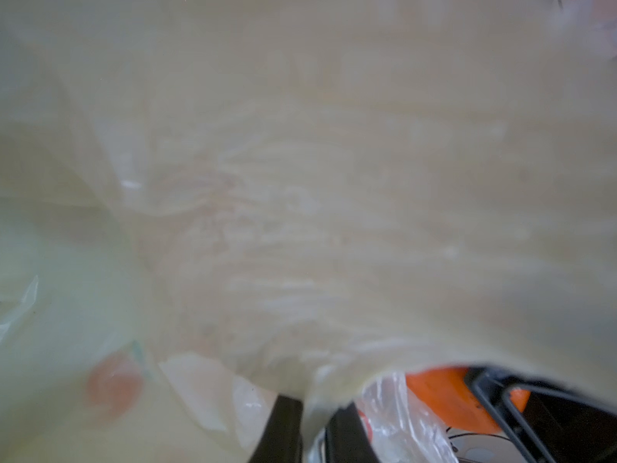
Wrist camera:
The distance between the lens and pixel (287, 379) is 9 cm.
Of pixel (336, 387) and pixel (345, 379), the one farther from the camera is pixel (345, 379).
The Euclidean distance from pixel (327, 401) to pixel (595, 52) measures 64 cm.
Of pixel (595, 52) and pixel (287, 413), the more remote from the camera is pixel (595, 52).
